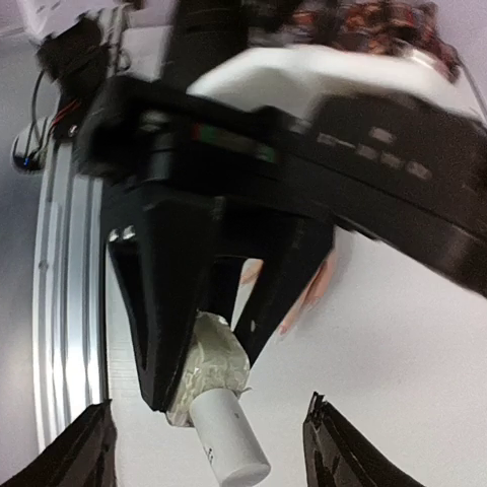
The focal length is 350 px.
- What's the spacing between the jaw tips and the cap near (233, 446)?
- 1.0 centimetres.
